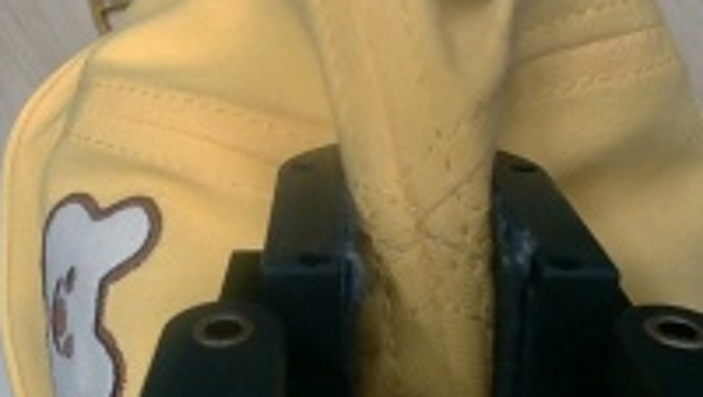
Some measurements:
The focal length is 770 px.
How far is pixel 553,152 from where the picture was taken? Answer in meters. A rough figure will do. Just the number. 0.14
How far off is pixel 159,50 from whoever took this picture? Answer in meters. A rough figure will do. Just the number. 0.13
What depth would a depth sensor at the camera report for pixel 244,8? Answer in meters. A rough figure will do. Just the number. 0.13
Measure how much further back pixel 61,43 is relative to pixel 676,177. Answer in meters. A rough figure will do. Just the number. 0.21
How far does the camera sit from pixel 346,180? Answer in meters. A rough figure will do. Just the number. 0.10
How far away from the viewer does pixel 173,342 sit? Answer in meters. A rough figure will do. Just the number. 0.07
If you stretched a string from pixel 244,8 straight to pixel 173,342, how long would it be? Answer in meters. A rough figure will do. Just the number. 0.07
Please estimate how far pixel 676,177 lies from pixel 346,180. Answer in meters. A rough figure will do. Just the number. 0.09
